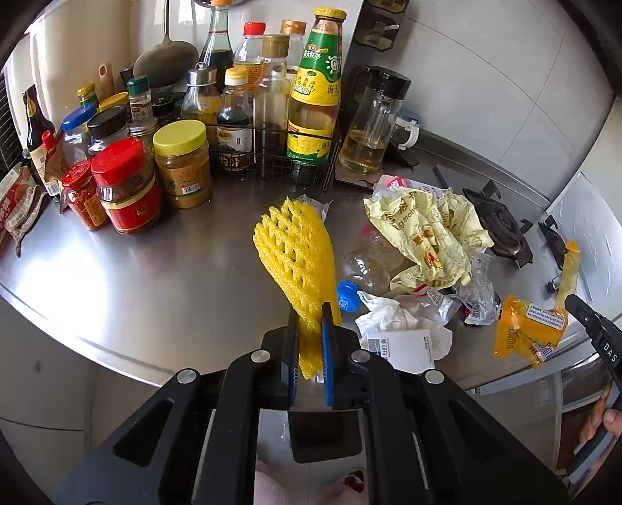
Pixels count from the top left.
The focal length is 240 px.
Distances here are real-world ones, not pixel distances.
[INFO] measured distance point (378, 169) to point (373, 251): 25.6 cm
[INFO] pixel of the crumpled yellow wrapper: (428, 229)
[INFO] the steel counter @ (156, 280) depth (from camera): 23.6 cm
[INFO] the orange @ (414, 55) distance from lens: Not in the image
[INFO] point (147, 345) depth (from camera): 19.2 cm
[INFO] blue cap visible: Yes
